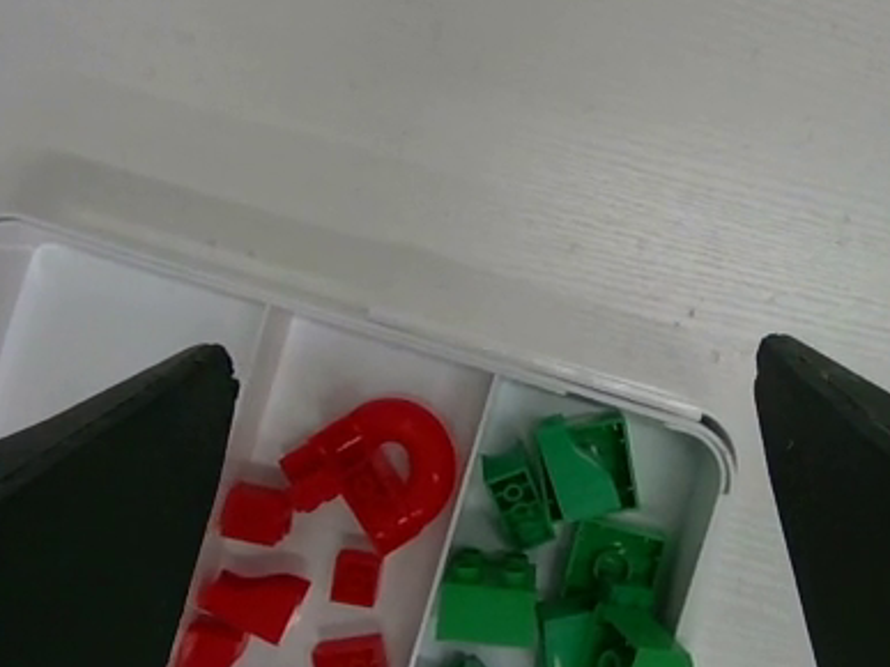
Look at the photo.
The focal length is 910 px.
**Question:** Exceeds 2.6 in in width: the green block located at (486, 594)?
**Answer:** no

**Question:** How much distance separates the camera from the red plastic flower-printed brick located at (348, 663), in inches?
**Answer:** 12.4 in

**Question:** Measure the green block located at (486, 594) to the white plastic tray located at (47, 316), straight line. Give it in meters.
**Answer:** 0.190 m

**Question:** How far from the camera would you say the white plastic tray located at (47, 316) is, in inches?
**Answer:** 13.1 in

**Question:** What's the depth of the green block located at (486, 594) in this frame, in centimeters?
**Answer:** 29.5 cm

